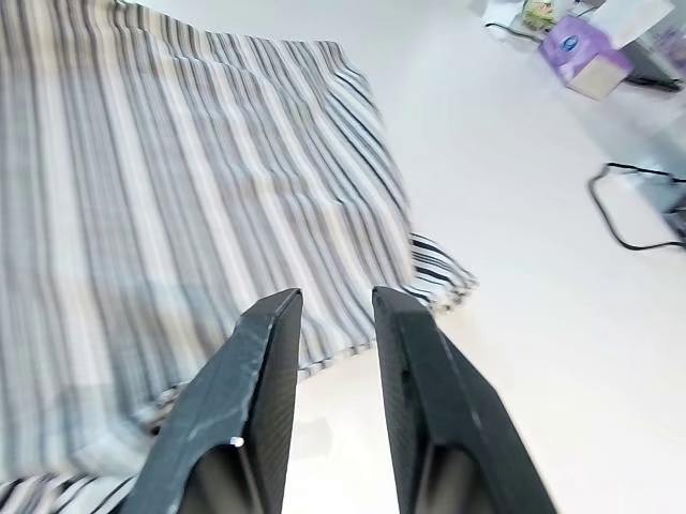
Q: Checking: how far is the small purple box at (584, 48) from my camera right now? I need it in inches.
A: 20.4 in from the camera.
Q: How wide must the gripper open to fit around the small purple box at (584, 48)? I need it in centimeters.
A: That'd be about 14.9 cm.
